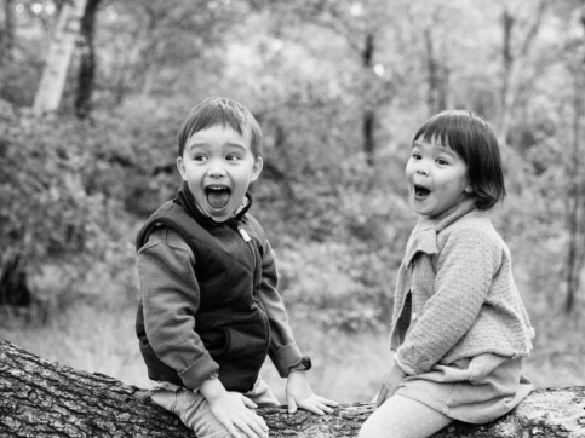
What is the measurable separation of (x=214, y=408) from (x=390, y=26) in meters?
11.2

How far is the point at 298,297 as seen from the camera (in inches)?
296

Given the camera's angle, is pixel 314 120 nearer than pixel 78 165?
No

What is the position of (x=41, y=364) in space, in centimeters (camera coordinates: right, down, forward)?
(-82, 48, 228)

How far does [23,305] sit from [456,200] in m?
6.46

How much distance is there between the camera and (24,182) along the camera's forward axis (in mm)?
6283

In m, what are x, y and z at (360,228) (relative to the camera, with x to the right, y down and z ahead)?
(0.80, 0.11, 8.15)

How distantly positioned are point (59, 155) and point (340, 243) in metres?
3.10

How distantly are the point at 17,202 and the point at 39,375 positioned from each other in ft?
15.2

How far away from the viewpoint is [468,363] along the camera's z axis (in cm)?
214

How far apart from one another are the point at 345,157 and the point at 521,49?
11.3 ft

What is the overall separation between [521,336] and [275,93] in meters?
6.17

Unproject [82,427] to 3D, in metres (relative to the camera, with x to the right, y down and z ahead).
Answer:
(-0.65, 0.65, 2.15)

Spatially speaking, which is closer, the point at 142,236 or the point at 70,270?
the point at 142,236

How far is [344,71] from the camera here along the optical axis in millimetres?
8662

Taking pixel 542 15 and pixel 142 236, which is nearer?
pixel 142 236

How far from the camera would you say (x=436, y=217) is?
237 cm

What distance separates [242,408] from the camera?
212 centimetres

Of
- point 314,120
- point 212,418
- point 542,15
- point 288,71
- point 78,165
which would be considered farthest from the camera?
point 288,71

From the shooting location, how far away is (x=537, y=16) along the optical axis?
1018 centimetres

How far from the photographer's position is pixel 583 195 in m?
8.40

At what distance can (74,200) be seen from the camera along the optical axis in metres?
6.13

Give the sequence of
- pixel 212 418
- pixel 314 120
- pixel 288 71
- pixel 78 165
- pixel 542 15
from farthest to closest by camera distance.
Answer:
1. pixel 288 71
2. pixel 542 15
3. pixel 314 120
4. pixel 78 165
5. pixel 212 418
